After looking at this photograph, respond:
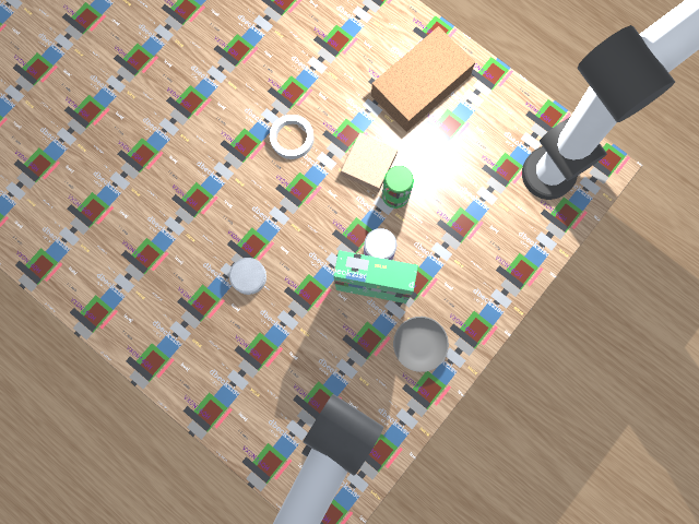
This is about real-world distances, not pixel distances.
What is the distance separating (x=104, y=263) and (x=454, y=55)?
986 mm

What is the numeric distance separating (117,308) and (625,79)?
3.951ft

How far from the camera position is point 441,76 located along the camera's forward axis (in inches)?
64.11

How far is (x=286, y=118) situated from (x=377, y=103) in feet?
0.76

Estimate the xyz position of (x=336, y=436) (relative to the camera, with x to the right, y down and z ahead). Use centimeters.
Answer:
(-1.6, 21.8, 84.6)

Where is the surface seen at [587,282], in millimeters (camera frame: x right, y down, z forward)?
(801, 68, 2271)

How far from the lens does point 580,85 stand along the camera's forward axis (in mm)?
2394

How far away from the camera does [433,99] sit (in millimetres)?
1621

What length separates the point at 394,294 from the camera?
1487 millimetres

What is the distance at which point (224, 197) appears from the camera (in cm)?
166.0

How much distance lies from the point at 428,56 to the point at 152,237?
80.2cm

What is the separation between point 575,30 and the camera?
7.976 feet

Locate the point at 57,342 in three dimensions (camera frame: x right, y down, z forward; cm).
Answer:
(-97.0, 26.6, 225.3)

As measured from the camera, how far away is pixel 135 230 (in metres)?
1.65

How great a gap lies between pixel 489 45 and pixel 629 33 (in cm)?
148.8

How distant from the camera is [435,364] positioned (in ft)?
5.14

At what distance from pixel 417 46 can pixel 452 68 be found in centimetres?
10.1

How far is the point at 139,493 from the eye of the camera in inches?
85.30
